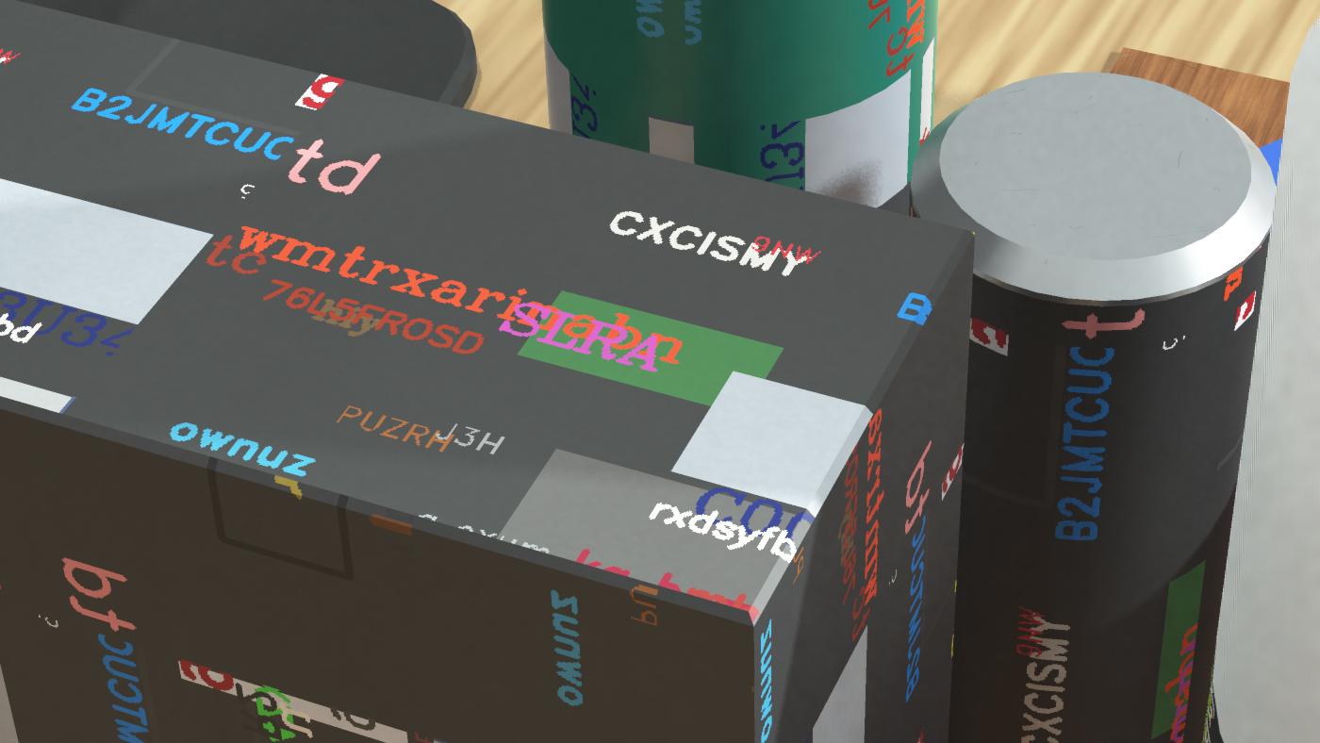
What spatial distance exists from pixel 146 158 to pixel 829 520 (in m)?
0.08

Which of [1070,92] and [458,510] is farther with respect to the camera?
[1070,92]

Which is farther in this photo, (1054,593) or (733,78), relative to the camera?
(733,78)

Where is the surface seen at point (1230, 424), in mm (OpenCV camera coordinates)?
(85, 8, 468)

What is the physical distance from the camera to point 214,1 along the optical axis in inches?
28.15

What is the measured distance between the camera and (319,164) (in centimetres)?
31.5

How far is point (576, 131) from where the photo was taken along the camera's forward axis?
1.970 feet

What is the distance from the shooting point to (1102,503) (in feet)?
1.52

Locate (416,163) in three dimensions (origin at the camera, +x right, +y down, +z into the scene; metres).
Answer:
(-0.024, -0.021, 0.315)

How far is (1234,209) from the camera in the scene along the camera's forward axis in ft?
1.47

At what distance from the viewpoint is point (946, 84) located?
70.1 cm

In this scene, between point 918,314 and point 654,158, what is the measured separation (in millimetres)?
35

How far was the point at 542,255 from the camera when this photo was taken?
0.995 feet

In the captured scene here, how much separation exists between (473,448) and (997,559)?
0.679 ft

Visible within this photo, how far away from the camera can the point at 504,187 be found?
0.31m

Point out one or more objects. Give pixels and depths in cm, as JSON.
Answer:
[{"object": "can", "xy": [1097, 400], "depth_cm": 45.1}]

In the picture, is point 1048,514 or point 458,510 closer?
point 458,510

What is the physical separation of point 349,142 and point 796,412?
0.06 meters
